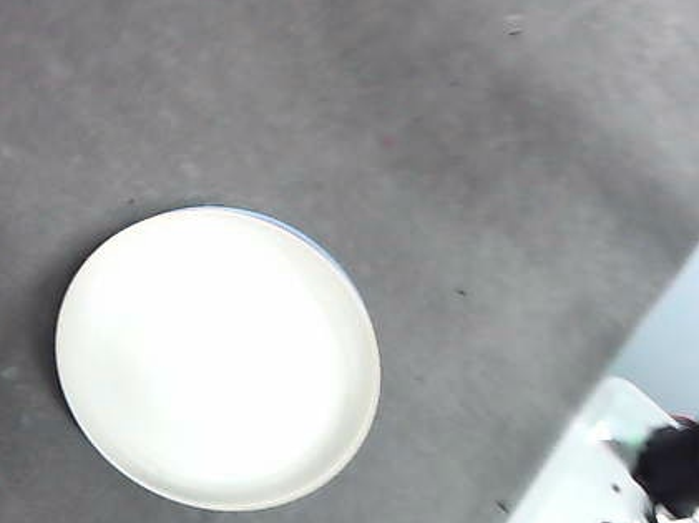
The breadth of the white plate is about 20.6 centimeters.
